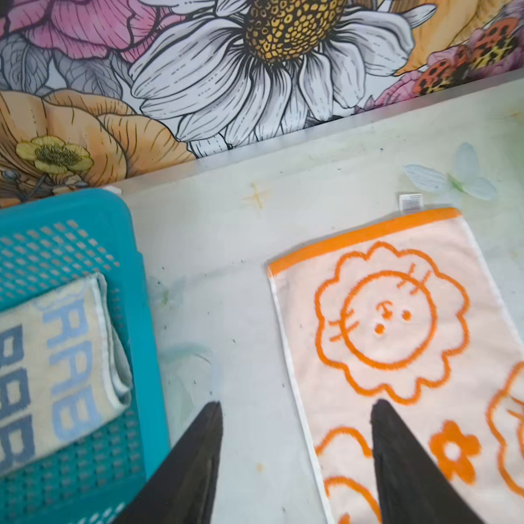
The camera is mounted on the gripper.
> How distant is the cream towel at (4, 390) from the gripper fingertips? No need to be exact. Say it as you would aloud.
Thirty-three centimetres.
> Must the end effector translate rightward to align with the barcode tag? Answer yes or no.
Yes.
> Given the gripper's current pointing direction, how far ahead of the fingertips is the barcode tag? No need to be exact. Say it as you would aloud.
Twenty-nine centimetres.
